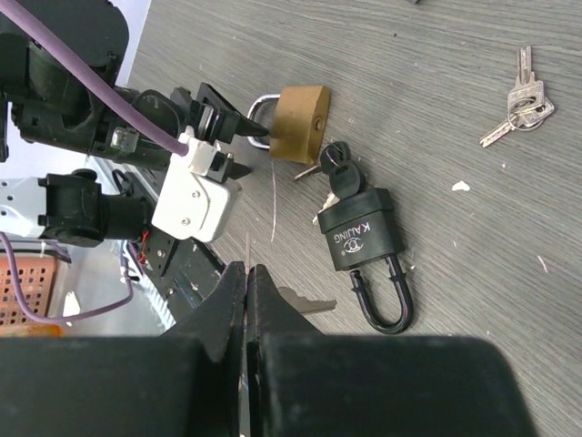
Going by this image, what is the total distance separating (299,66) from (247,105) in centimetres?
7.7

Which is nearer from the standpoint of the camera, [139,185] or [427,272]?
[427,272]

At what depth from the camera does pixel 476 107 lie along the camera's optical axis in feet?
0.87

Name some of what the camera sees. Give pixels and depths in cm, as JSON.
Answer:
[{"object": "black lock", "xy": [358, 238], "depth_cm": 28.6}]

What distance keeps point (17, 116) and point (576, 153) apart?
336 millimetres

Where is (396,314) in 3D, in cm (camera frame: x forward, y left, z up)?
(29.0, -7.5, -6.9)

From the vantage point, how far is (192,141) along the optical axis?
0.781 ft

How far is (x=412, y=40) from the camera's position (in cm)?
29.8

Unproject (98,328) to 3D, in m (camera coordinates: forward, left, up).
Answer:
(0.666, 0.342, -0.195)

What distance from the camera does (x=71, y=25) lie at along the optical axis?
19.9cm

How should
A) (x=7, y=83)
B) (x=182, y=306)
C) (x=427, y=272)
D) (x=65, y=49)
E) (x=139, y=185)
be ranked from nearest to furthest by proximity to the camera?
(x=65, y=49) → (x=7, y=83) → (x=427, y=272) → (x=182, y=306) → (x=139, y=185)

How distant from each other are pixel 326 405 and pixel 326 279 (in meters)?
0.31

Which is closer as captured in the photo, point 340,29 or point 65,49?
point 65,49

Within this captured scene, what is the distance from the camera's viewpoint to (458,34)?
275 millimetres

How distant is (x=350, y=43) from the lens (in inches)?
13.24

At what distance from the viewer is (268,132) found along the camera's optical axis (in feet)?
1.22

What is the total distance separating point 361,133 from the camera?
1.060 feet

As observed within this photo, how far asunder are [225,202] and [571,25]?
0.717 ft
